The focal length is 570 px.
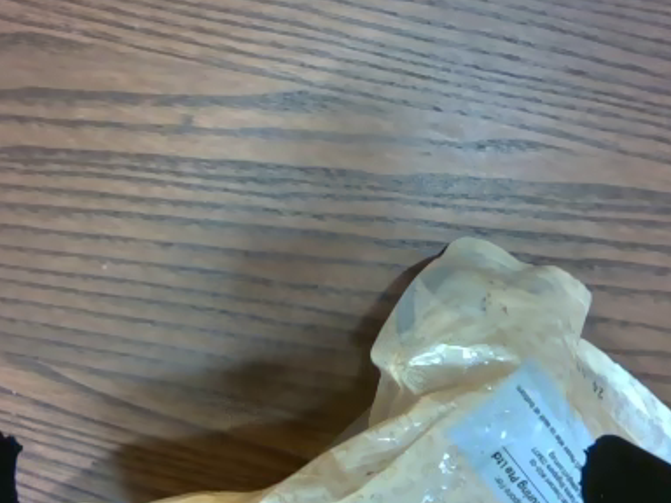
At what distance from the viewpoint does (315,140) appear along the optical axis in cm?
19.6

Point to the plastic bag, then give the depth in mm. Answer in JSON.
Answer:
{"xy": [493, 414], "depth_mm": 152}

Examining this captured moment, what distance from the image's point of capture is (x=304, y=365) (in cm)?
20.6

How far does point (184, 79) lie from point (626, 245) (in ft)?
0.531

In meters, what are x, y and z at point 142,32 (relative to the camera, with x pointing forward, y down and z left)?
(0.194, -0.076, 0.067)

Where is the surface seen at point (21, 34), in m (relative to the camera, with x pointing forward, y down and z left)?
(0.196, -0.077, 0.111)

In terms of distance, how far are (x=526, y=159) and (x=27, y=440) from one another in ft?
0.700

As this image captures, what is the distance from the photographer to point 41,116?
199mm

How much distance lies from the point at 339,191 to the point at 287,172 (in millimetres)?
19

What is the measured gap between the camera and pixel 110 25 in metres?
0.194

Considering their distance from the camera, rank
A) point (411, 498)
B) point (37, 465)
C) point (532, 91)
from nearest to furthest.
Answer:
point (411, 498), point (532, 91), point (37, 465)

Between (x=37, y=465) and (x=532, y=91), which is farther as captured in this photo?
(x=37, y=465)

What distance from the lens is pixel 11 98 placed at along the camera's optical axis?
0.199m

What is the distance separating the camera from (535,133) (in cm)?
19.2

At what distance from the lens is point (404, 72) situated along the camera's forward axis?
0.192 m

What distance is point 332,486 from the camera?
155mm

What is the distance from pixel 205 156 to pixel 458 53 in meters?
0.093

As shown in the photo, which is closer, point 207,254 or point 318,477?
point 318,477
